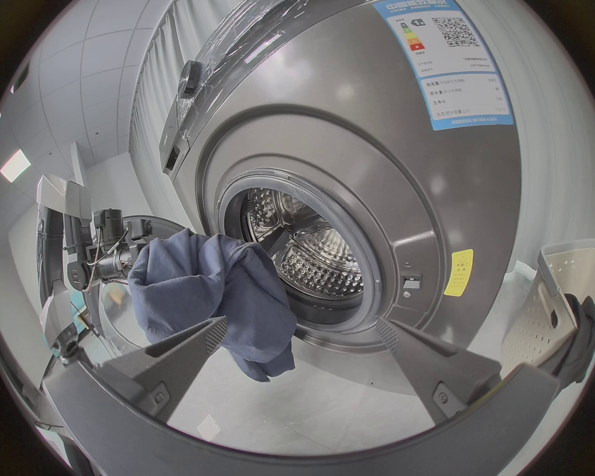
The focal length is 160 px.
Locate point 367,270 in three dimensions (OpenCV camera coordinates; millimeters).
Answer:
(77, 37, 168)

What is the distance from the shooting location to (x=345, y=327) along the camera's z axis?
249 mm

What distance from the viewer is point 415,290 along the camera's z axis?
0.15 metres

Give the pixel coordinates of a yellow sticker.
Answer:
[458,273]

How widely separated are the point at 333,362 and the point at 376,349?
18.8 cm

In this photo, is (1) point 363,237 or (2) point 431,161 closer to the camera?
(2) point 431,161

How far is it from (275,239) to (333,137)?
46.3 centimetres

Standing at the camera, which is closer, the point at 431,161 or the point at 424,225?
the point at 431,161

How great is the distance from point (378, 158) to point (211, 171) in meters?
0.25

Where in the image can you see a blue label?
(443, 61)

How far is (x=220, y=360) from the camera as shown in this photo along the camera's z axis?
607mm

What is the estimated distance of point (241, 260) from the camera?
0.726 ft

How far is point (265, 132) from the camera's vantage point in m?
0.15

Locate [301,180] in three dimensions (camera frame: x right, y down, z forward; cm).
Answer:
(0.3, -5.8, 15.9)

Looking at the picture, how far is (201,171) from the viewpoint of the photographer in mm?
253

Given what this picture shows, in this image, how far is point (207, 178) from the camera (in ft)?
0.85

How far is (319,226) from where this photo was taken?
55.3 centimetres

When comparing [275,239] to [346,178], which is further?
[275,239]

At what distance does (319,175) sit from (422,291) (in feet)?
0.54
